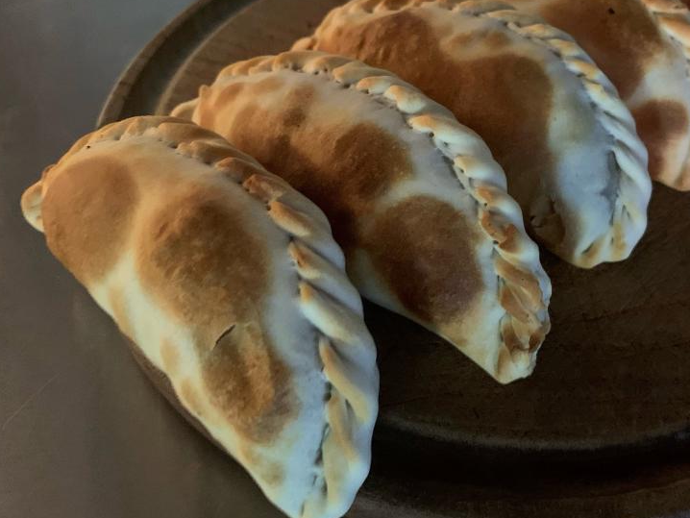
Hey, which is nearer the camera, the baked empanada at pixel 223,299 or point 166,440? baked empanada at pixel 223,299
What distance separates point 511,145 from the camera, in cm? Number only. 35.2
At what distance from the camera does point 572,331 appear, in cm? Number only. 36.8
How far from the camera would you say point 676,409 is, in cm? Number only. 35.1
